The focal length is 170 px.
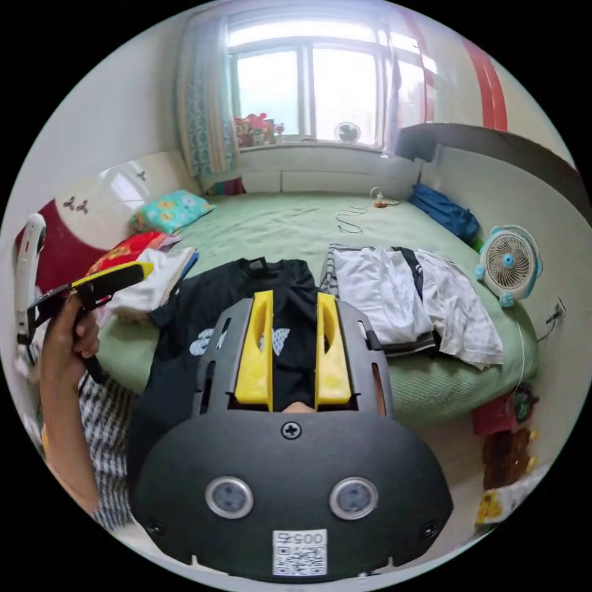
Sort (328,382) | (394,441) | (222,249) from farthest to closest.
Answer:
(222,249) → (328,382) → (394,441)

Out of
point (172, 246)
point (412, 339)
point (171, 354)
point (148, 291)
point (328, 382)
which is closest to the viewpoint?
point (328, 382)

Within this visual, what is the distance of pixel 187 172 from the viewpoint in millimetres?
1115

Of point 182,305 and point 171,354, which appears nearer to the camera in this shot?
point 171,354

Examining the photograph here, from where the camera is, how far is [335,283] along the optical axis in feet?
1.40

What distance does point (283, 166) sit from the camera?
120.5 centimetres

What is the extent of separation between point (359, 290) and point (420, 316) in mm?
147

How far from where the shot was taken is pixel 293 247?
0.62m

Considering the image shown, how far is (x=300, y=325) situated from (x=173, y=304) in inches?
14.19

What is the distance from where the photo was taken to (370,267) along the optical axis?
419 millimetres

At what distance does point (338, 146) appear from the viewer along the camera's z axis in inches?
41.67

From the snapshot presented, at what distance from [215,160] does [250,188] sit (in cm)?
40.9

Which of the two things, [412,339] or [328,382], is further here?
[412,339]

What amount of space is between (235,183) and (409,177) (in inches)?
62.85

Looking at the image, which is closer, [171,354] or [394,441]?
[394,441]

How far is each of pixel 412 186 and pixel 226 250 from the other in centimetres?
157.8

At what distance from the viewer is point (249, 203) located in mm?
1119

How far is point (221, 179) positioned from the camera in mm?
1274

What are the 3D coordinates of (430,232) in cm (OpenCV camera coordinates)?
(73.1, -36.6, 74.6)

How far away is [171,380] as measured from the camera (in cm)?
29.4

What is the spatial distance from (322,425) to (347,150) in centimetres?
167.2

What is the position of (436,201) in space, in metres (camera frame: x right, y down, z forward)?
(0.998, -0.701, 0.876)

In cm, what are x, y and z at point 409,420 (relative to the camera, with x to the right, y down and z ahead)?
(22.7, 24.8, 25.5)
